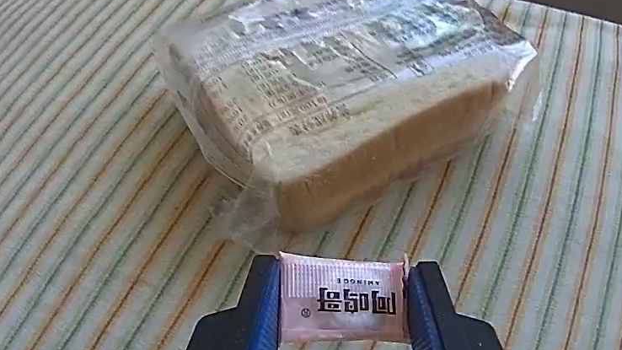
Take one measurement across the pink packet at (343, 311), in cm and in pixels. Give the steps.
Actual size: about 2.0 cm
Endpoints: (343, 260), (343, 340)
Size in the image = 340 - 260 = 80 px
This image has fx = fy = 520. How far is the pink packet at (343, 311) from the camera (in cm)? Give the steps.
Distance from the camera = focal length * actual size / size in the image = 520 * 2.0 / 80 = 13.0 cm
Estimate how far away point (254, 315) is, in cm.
9.5
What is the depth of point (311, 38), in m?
0.166
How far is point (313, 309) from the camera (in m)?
0.120
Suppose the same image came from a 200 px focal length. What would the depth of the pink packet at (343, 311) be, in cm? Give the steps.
Distance from the camera = focal length * actual size / size in the image = 200 * 2.0 / 80 = 5.0 cm
